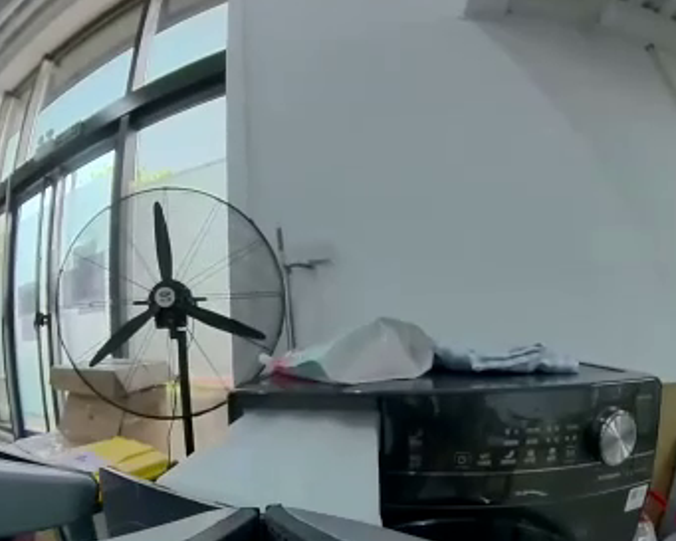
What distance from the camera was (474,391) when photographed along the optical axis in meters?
0.30

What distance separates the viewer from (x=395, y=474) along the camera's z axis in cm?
28.0

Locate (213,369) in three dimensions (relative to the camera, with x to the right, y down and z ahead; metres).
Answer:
(-0.476, 0.368, 1.037)

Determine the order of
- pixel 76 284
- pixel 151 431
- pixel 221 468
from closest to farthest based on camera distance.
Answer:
1. pixel 221 468
2. pixel 151 431
3. pixel 76 284

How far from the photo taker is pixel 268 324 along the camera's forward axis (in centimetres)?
94.5

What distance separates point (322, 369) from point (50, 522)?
0.31 m

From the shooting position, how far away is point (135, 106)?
169.7 cm

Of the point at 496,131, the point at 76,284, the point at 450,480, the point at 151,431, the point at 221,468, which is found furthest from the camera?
the point at 76,284

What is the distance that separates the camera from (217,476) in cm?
18.6

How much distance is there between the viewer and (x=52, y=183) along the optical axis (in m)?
1.80

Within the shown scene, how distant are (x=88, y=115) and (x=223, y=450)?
2679 millimetres

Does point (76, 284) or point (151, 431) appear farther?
point (76, 284)

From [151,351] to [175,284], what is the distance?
71.4 centimetres

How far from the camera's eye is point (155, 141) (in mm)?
1745

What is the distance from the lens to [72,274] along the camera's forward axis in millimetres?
1612

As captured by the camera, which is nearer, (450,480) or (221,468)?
(221,468)

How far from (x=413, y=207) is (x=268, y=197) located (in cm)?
53.4

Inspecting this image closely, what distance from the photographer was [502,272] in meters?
1.03

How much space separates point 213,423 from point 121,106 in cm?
215.1

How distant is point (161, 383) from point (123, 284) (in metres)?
0.72

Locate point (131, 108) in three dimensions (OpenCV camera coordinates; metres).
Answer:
(-1.265, -1.173, 1.700)

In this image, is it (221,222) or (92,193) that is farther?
(92,193)

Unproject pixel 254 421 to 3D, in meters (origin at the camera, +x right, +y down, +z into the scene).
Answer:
(-0.098, 0.181, 0.323)
